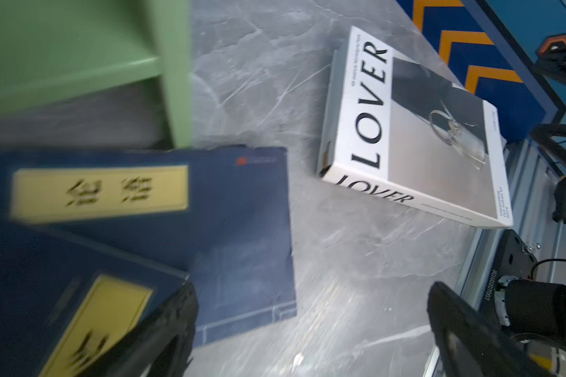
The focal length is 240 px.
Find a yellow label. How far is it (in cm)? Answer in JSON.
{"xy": [53, 194], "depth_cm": 14.7}
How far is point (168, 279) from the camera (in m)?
0.148
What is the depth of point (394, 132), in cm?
26.8
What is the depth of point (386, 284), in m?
0.255
